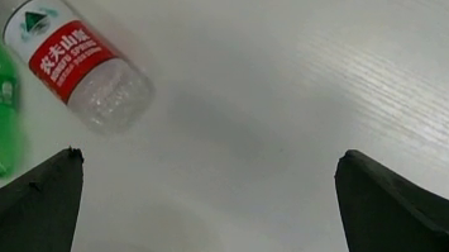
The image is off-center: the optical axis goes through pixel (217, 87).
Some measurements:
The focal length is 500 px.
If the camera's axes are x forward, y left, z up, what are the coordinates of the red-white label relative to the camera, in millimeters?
(411, 120, 31)

